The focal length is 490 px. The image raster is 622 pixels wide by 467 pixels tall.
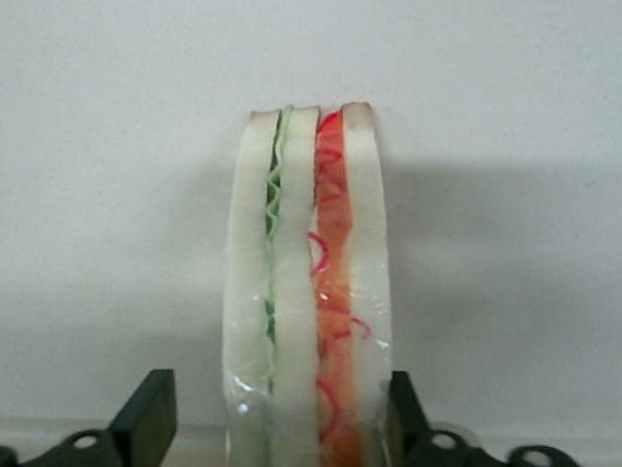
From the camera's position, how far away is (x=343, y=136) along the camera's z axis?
0.167m

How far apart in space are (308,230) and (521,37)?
0.105 meters

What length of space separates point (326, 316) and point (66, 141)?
0.120 meters

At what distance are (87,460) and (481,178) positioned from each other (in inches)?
6.17

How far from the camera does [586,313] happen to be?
8.08 inches

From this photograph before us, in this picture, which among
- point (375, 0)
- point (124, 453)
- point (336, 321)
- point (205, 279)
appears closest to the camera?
point (124, 453)

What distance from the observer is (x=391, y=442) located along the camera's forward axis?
13.4 cm

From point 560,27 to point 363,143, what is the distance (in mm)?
83

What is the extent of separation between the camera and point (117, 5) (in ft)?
0.556

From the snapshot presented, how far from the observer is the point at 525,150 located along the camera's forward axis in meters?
0.185

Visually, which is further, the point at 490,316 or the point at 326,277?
the point at 490,316

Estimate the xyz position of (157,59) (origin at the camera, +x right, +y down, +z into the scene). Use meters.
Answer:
(-0.055, -0.062, 0.175)

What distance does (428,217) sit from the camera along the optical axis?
19.2 centimetres

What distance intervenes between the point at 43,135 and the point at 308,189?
0.104 meters

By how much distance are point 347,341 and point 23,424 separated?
169 mm

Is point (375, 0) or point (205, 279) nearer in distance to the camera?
point (375, 0)

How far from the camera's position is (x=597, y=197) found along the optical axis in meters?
0.190

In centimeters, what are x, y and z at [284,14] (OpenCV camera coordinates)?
(-0.9, -7.7, 17.1)

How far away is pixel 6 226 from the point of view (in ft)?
0.631

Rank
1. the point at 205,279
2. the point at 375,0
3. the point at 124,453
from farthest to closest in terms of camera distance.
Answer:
the point at 205,279, the point at 375,0, the point at 124,453

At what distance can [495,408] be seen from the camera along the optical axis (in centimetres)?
21.9

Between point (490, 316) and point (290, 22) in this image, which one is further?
point (490, 316)

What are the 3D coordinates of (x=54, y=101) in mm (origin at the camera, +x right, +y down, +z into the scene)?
(-93, -48, 179)
